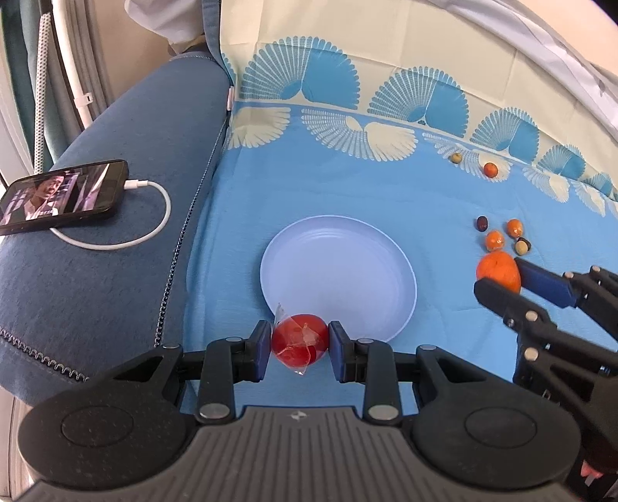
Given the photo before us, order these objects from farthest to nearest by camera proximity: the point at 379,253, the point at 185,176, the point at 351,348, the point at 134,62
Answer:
the point at 134,62 > the point at 379,253 > the point at 185,176 > the point at 351,348

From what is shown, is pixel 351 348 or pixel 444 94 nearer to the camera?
pixel 351 348

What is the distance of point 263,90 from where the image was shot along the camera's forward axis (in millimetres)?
548

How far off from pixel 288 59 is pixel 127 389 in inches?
25.14

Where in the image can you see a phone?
(61,197)

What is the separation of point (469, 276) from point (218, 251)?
0.38 metres

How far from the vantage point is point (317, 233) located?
15.96 inches

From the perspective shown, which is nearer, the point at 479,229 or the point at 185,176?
the point at 185,176

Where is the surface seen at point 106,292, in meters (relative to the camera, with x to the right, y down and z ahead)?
(-0.161, 0.029, 0.198)

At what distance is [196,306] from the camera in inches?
12.57

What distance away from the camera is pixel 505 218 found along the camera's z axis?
487 millimetres

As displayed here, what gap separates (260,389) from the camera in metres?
0.28

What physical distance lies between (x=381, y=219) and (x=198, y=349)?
336 mm

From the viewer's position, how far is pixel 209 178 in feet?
1.49

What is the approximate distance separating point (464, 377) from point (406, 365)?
2.3 cm

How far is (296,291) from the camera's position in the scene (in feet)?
1.16

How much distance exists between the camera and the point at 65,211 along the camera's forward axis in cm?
18.7

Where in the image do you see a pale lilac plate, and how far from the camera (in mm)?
(339,247), 399 mm

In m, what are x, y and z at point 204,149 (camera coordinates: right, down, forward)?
(-0.155, -0.172, 0.418)
